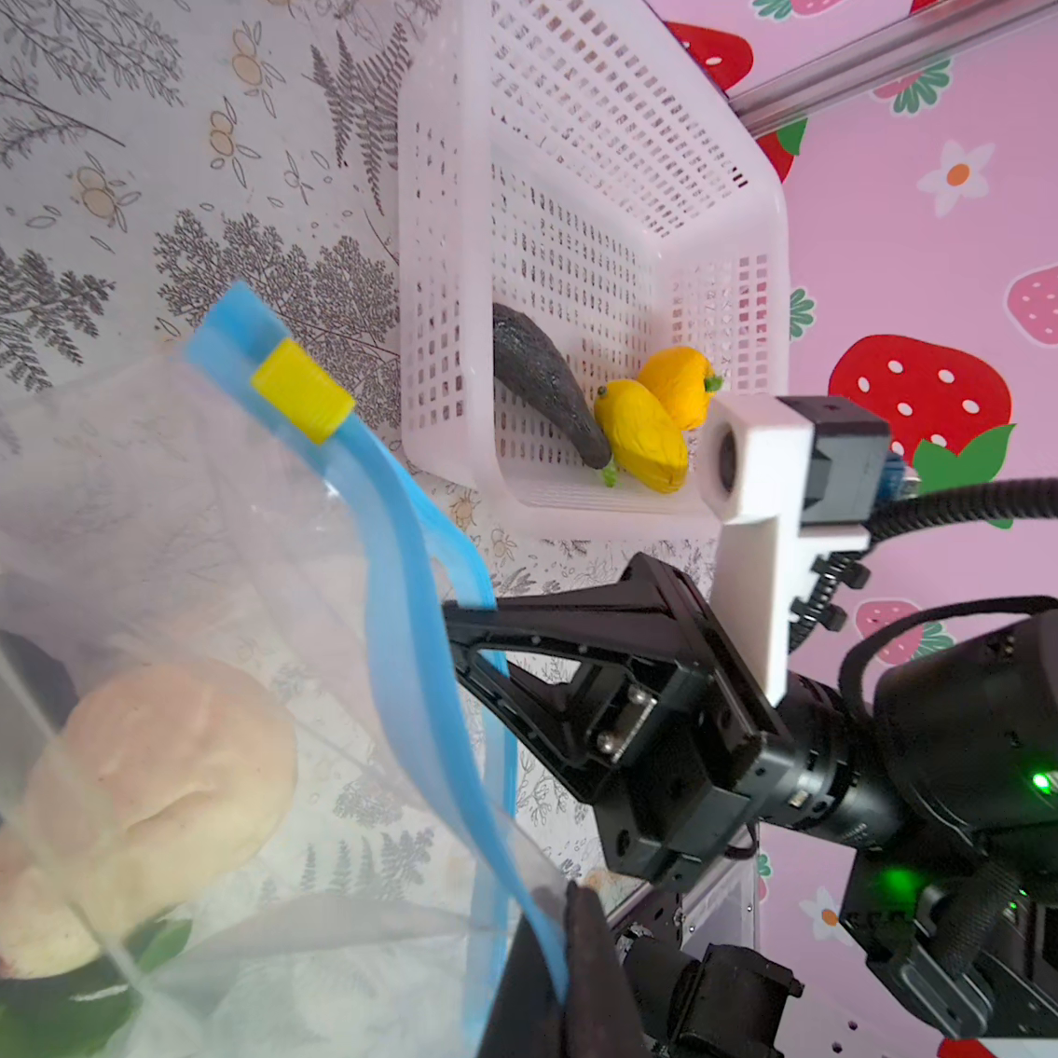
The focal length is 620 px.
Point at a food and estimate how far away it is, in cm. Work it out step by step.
Position in the image: (649, 444)
Edges: (614, 456), (671, 416)
Size in the image = √((671 − 614)² + (456 − 416)²) = 70 px
Actual size ≈ 5.1 cm
Depth = focal length × actual size ÷ size in the image = 620 × 5.1 ÷ 70 = 45.2 cm
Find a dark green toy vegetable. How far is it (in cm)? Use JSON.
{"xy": [530, 365], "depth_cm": 37.8}
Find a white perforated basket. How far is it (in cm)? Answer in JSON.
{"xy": [586, 183], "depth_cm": 44.7}
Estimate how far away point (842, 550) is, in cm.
19.1
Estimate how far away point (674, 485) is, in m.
0.504
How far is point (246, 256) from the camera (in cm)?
28.5
